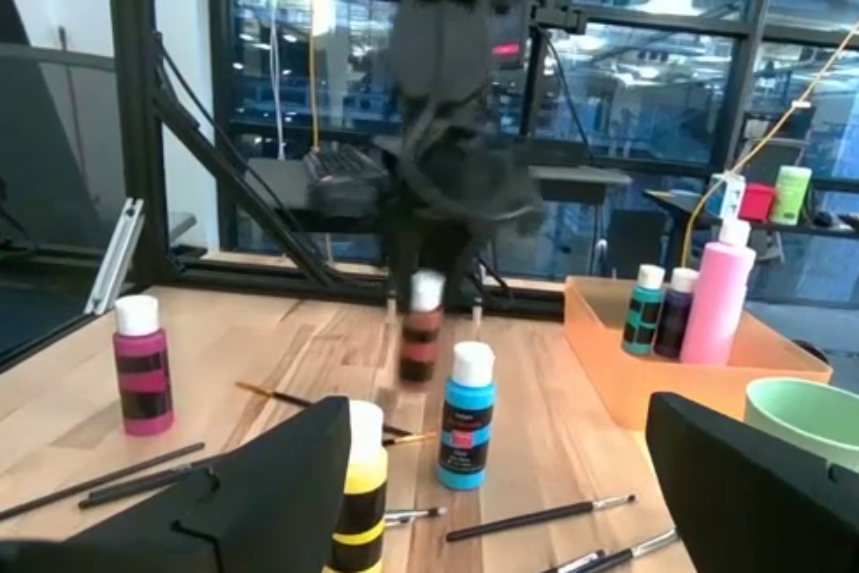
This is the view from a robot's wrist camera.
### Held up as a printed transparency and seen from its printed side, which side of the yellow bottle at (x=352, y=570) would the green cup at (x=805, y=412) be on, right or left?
right

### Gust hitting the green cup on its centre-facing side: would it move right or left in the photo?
right

